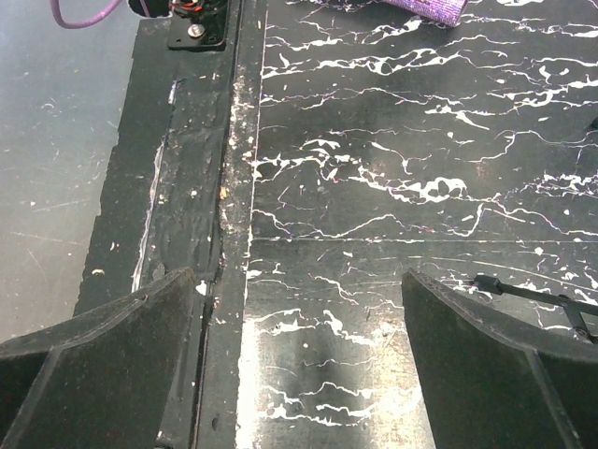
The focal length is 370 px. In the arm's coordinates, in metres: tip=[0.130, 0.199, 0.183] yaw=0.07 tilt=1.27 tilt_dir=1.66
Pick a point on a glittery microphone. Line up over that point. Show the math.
Glittery microphone: pixel (443, 14)
Going straight down, the gripper lands at: (308, 333)
Gap right in the picture ≈ 0.154 m
Gap up in the picture ≈ 0.335 m
Picture right, in the arm's axes = (cos(yaw), sin(yaw)) = (cos(0.07), sin(0.07)) = (0.998, 0.070)
Picture up, in the arm's axes = (-sin(yaw), cos(yaw)) = (-0.070, 0.998)
Move = gap right × picture right + gap up × picture up = 0.154 × (0.998, 0.070) + 0.335 × (-0.070, 0.998) = (0.130, 0.345) m
Goal = tip + move = (0.130, 0.199) + (0.130, 0.345) = (0.260, 0.544) m
Distance to move = √(0.130² + 0.345²) = 0.369 m
Lined up to begin with (within 0.02 m)? 0.369 ≥ 0.02, so no
